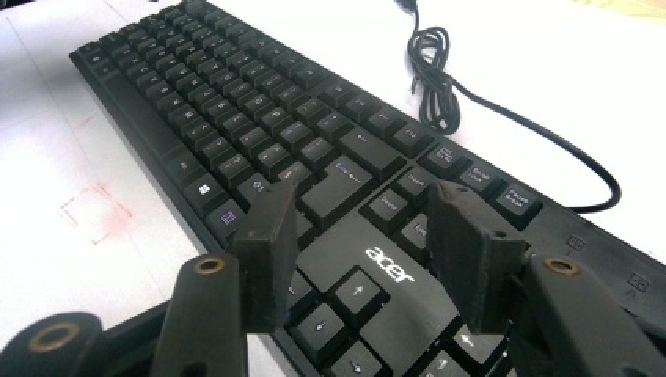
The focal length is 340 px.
From the viewpoint of this photo, the keyboard located at (237, 110) is 20.9 cm away.
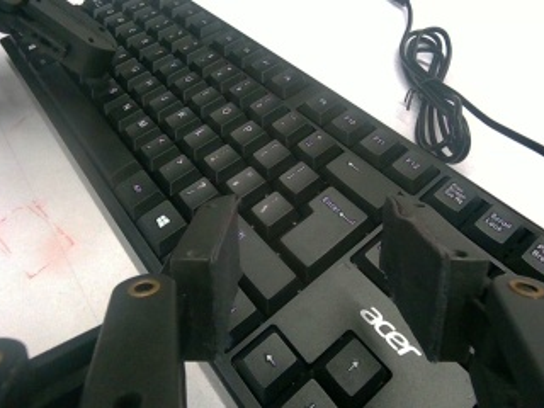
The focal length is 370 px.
From the viewpoint of this photo, the faint red square located at (28, 237) is 18.2 cm away.
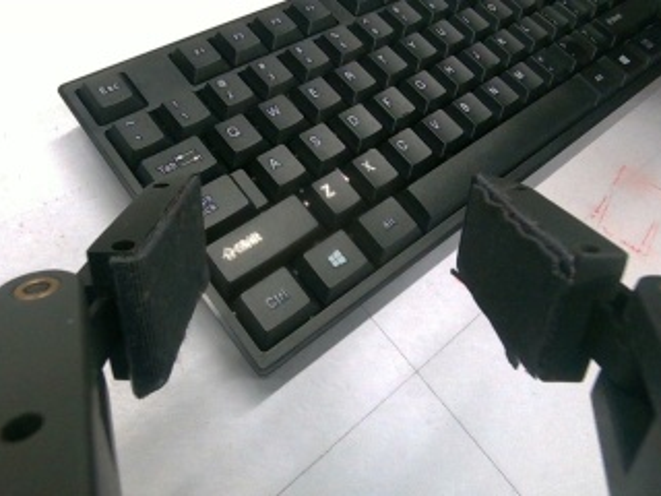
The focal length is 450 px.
From the viewpoint of this photo, the keyboard located at (352, 133) is 16.8 cm away.
